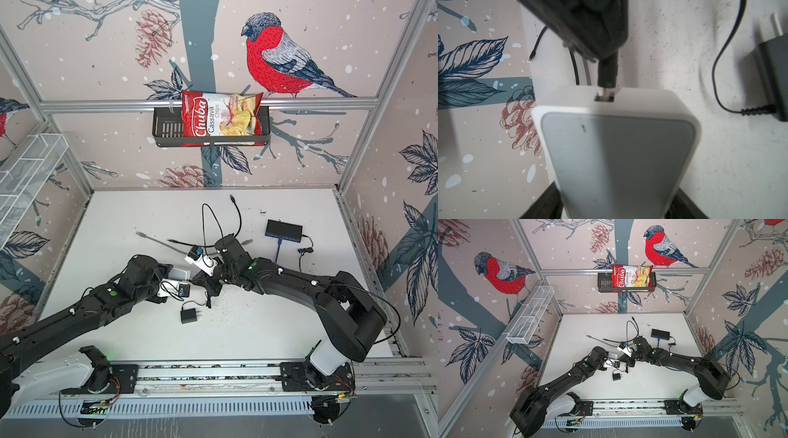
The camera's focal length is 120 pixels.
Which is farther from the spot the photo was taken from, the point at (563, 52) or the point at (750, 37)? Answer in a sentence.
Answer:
The point at (563, 52) is more distant.
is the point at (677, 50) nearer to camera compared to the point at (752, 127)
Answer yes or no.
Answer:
no
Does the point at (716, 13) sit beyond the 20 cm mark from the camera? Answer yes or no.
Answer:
no
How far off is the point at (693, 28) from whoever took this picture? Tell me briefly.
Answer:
Estimated at 11.9 cm.
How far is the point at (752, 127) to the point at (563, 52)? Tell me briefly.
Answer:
About 32.7 cm.
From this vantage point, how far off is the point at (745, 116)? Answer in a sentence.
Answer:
Its depth is about 10.3 cm.
